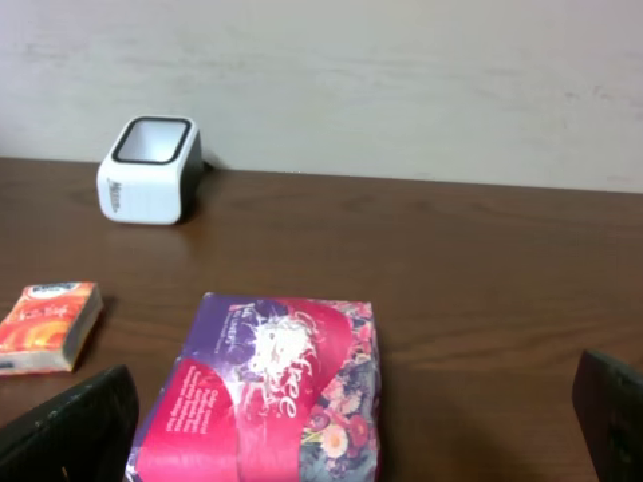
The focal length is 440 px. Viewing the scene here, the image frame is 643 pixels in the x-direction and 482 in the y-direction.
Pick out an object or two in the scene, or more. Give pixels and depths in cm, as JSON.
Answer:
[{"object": "purple-pink pack", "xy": [268, 388], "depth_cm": 22.7}, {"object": "orange box", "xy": [42, 326], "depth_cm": 30.3}, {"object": "scanner", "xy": [150, 169], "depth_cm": 44.8}]

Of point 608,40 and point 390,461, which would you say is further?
point 608,40

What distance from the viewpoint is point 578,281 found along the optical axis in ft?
1.341

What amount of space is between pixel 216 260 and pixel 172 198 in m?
0.086

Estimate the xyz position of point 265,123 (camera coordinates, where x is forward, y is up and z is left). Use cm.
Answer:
(56.5, 15.1, 7.1)

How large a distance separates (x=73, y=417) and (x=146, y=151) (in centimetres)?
44.1

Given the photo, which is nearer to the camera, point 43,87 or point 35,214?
point 35,214

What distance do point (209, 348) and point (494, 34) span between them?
0.464 meters

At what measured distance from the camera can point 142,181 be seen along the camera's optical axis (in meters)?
0.446

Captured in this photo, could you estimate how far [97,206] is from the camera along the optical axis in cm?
51.1

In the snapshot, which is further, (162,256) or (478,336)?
(162,256)

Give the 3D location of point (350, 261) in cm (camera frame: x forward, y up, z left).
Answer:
(43.0, -2.0, -2.9)

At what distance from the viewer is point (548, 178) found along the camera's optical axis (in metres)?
0.576

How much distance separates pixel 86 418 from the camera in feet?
0.259

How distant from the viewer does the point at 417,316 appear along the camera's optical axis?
364mm

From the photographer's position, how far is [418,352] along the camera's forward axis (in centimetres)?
32.8

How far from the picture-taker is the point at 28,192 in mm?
539

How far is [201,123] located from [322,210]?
20.2 cm
